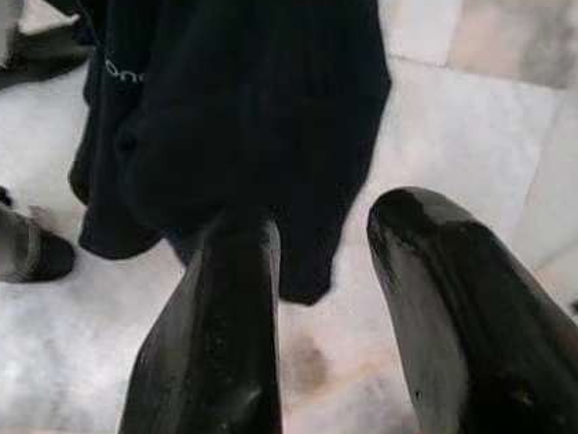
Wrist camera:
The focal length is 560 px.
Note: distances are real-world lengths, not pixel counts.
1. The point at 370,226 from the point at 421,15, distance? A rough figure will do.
Roughly 94 cm.
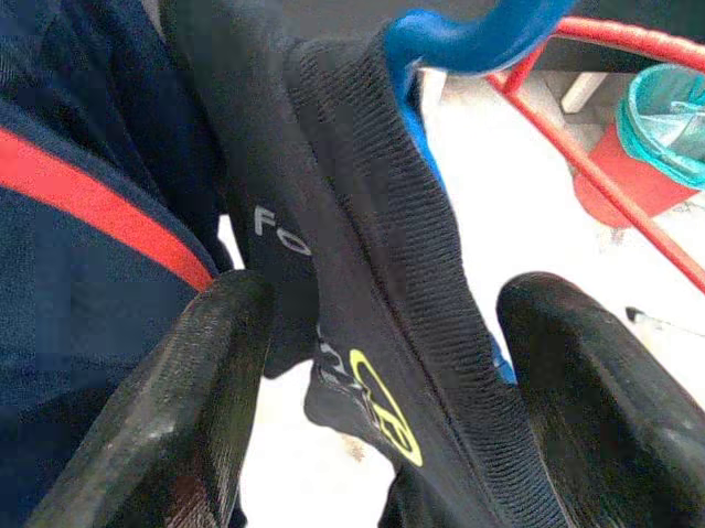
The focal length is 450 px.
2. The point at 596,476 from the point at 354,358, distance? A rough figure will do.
Roughly 8 cm.
